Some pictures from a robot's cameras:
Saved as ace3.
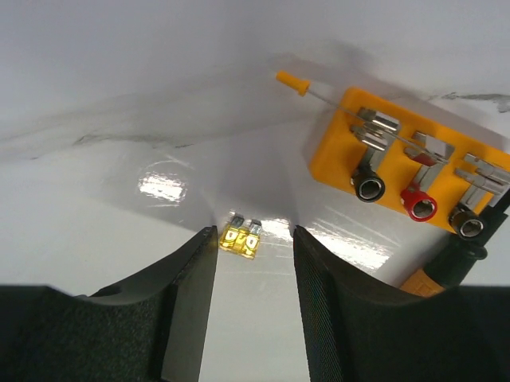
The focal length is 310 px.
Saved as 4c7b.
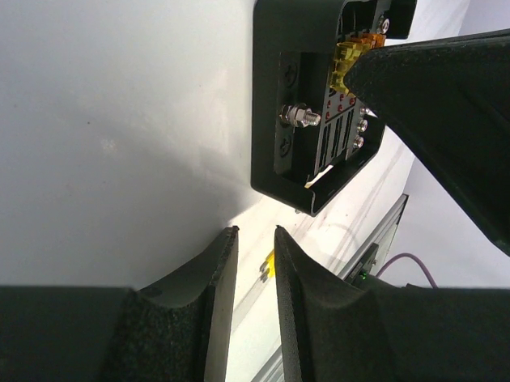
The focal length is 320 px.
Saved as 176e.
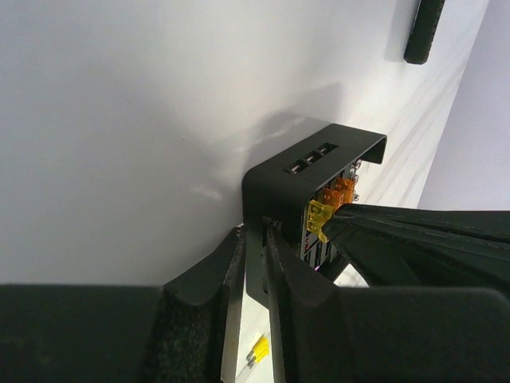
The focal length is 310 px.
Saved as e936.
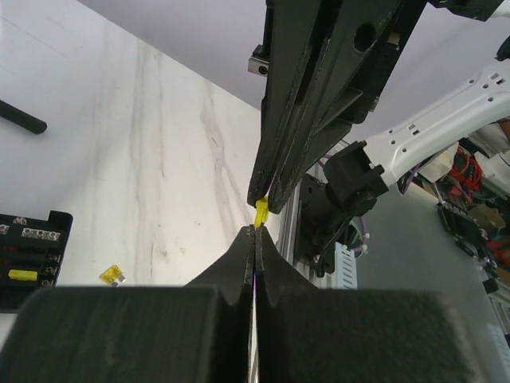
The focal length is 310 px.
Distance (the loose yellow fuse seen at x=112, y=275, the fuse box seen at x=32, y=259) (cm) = 7.4
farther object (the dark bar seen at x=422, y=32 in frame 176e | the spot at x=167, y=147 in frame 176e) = dark bar seen at x=422, y=32 in frame 176e
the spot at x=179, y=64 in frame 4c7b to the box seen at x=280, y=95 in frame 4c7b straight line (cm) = 4.1
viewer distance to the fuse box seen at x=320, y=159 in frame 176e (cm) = 14.5
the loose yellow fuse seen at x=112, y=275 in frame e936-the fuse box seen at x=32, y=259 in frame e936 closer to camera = fuse box
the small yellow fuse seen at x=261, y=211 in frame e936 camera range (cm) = 14.2
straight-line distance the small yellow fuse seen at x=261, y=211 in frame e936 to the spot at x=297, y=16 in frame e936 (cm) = 8.1
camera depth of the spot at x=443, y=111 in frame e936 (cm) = 38.7
